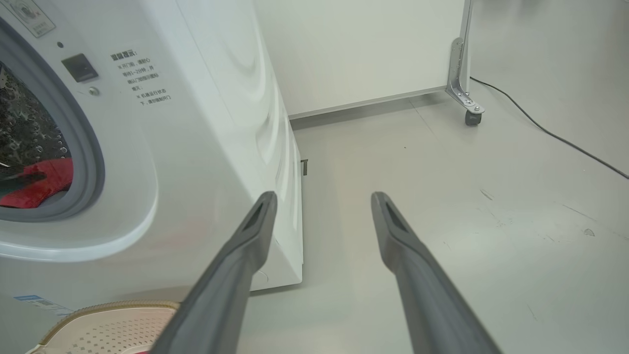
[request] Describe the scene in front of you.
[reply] A white front-loading washing machine stands on the left with red fabric visible in its drum, and a light-coloured basket sits below it. The floor is pale grey, with a white panel on a wheeled metal stand towards the back and a dark cable on the right. Two grey gripper fingers reach in from the bottom of the view.
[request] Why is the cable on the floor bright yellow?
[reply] It isn't yellow; it's black.
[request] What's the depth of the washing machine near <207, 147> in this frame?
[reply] About 241 millimetres.
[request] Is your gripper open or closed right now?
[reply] It is open.
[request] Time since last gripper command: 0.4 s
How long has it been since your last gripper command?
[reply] It has been 0.4 s since my last gripper command.
